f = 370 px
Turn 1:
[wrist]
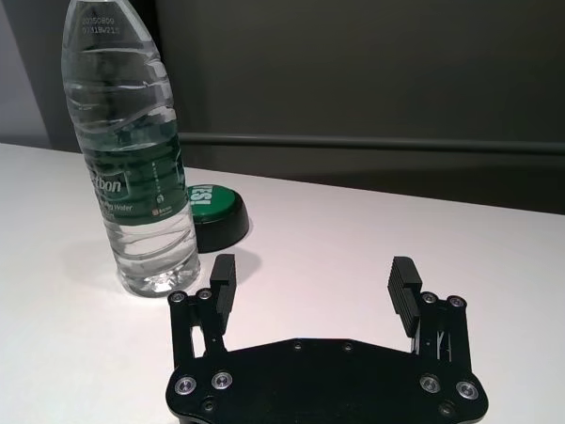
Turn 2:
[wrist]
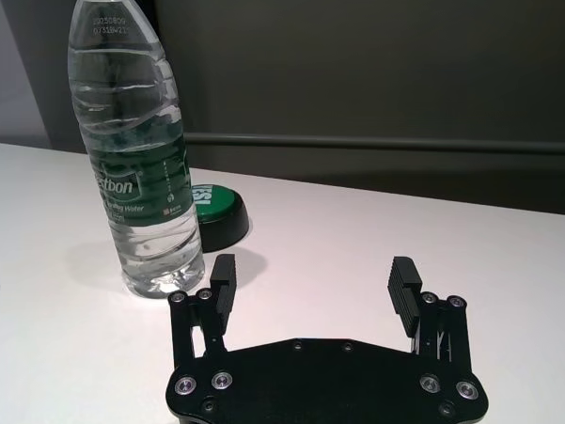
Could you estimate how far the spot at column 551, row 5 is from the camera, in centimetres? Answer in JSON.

{"answer_cm": 66.3}

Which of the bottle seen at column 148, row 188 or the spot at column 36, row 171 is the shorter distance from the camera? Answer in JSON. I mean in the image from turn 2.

{"answer": "bottle seen at column 148, row 188"}

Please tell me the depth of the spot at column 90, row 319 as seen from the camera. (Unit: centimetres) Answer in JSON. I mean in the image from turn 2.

{"answer_cm": 26.3}

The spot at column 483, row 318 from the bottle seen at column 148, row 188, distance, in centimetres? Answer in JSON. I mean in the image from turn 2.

{"answer_cm": 24.5}

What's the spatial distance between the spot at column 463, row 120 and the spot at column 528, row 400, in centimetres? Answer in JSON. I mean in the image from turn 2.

{"answer_cm": 70.9}

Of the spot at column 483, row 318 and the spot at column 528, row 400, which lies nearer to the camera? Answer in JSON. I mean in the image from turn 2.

{"answer": "spot at column 528, row 400"}

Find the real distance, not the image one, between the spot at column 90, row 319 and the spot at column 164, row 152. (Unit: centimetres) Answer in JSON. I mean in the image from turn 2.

{"answer_cm": 13.4}

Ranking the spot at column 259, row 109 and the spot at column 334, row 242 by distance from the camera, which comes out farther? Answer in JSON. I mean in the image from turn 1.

{"answer": "spot at column 259, row 109"}

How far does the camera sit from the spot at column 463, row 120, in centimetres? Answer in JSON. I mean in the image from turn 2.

{"answer_cm": 79.1}

